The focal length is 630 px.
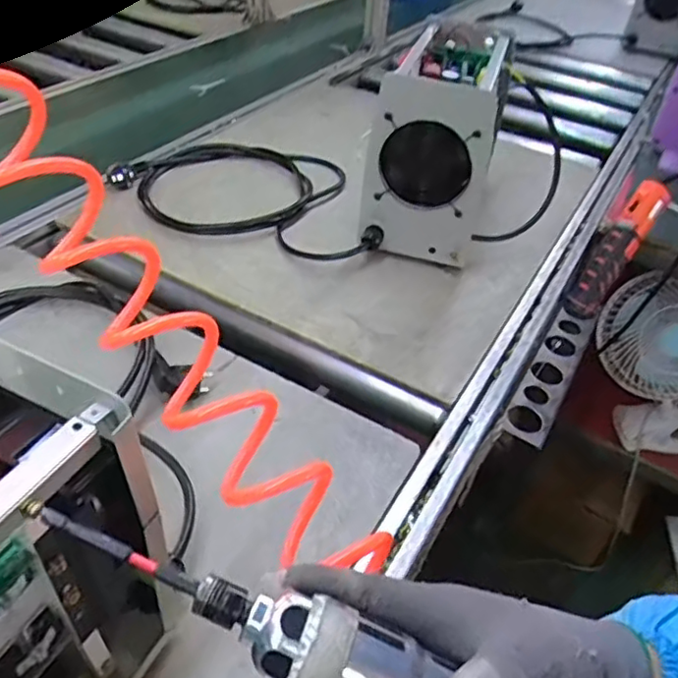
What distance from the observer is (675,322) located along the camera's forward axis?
1014 millimetres

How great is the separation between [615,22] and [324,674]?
7.649ft

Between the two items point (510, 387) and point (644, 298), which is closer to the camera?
point (510, 387)

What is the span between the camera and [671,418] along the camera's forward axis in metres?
1.12

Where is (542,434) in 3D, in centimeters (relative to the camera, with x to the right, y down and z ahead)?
(22.3, 10.5, 68.3)

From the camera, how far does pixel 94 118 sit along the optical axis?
1.12 meters

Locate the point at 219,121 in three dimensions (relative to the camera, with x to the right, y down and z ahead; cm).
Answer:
(-22.5, -41.1, 118.1)

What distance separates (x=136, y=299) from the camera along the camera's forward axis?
0.40 meters

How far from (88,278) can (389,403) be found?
0.39 m

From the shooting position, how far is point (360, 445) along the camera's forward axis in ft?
2.05

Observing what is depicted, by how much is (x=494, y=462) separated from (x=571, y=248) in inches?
22.41

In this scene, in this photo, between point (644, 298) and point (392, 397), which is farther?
point (644, 298)

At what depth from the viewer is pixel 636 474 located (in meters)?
1.17

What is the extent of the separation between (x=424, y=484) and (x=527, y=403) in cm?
20.3

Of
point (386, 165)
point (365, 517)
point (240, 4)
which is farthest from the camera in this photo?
point (240, 4)

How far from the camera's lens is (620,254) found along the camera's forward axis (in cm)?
82.8

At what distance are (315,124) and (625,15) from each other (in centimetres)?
134.9

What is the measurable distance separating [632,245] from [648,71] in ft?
4.27

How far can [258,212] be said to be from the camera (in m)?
0.92

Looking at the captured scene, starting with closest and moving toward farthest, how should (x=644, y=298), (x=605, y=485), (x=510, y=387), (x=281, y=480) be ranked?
(x=281, y=480) → (x=510, y=387) → (x=644, y=298) → (x=605, y=485)

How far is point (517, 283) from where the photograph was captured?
0.87 metres

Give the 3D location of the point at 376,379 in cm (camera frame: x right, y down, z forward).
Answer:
(4.3, 4.6, 71.0)

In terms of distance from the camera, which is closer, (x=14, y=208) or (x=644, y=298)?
(x=14, y=208)
